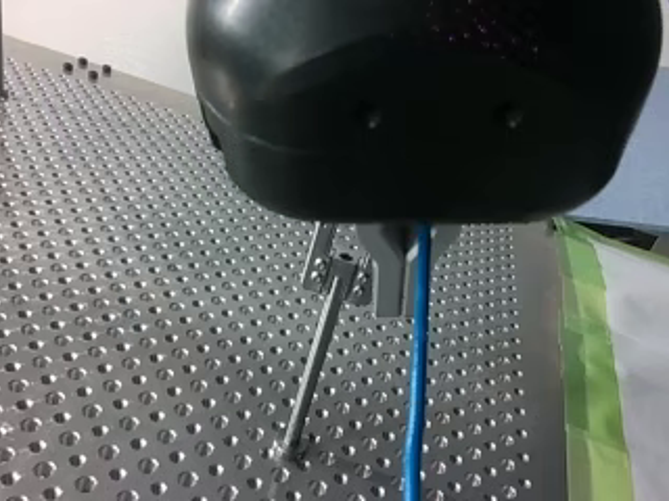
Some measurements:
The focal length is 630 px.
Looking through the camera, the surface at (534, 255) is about 609 millimeters away.
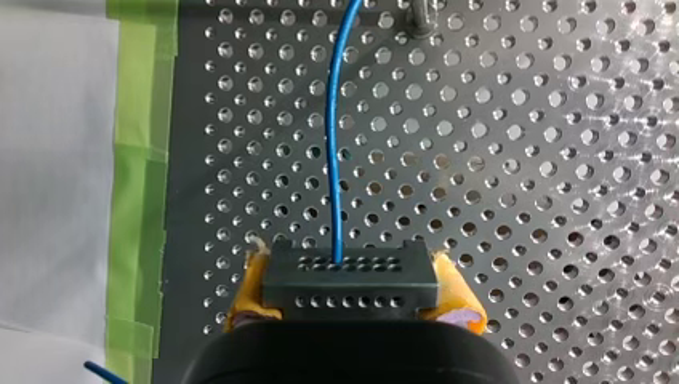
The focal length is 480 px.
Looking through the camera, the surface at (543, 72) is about 273 millimeters away.
